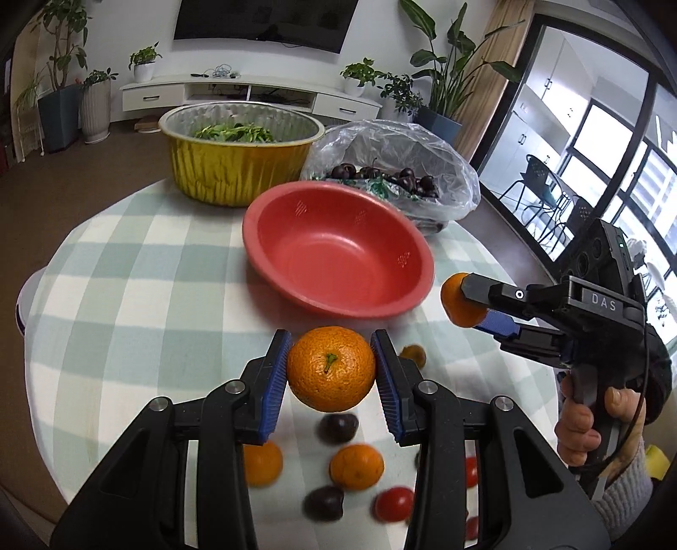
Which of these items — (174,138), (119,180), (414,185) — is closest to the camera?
(174,138)

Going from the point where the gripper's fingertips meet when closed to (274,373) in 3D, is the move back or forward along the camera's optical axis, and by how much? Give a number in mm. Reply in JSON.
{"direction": "back", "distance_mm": 45}

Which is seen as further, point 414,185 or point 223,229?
point 414,185

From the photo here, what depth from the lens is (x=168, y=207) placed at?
295 millimetres

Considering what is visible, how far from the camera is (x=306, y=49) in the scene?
5.032ft

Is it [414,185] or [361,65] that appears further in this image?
[361,65]

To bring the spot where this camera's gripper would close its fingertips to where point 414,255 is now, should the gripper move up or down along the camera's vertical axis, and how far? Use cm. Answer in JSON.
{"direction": "up", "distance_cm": 5.2}

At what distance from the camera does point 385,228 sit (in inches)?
12.46

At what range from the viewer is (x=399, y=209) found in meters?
0.343

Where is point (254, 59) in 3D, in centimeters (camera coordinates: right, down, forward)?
(-60.5, -169.2, 150.9)

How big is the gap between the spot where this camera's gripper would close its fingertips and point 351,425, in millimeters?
87

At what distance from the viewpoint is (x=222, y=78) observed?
4.683 ft

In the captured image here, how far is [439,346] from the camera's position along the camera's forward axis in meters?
0.262

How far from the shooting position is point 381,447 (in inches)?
6.86

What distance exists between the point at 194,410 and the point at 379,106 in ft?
7.300

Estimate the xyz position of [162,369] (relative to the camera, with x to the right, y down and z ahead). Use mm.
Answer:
(-135, 79, 168)

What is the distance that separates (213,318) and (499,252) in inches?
75.90

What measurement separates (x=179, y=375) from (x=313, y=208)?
0.239m

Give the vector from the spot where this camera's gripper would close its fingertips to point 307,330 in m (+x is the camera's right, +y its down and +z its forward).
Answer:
(-0.021, 0.020, 0.106)

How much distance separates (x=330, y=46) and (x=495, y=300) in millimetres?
2293

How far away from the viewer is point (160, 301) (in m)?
0.207

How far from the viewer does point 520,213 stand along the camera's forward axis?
7.554ft

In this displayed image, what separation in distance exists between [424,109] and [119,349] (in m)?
2.438

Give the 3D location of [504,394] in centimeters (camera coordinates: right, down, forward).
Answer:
(20.7, 14.7, 23.3)

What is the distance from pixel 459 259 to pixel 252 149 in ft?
1.147

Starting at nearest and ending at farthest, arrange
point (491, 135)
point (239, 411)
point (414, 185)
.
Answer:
point (239, 411) → point (414, 185) → point (491, 135)

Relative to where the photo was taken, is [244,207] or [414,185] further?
[414,185]
